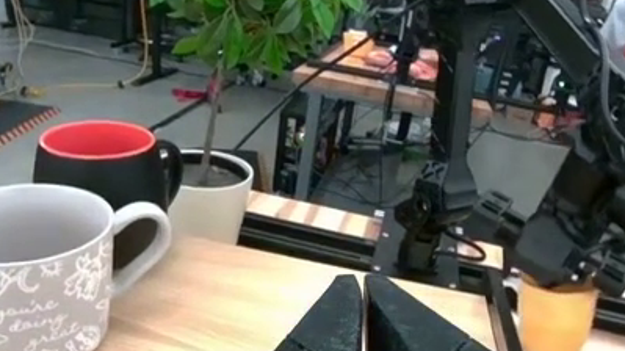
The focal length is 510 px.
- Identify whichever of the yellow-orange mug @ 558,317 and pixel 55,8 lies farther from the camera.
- pixel 55,8
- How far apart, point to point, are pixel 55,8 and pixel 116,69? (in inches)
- 38.1in
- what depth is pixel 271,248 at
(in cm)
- 75.4cm
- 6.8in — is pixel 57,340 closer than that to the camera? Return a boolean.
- false
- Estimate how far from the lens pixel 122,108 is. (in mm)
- 4156mm
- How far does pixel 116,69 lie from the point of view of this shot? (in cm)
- 514.6cm
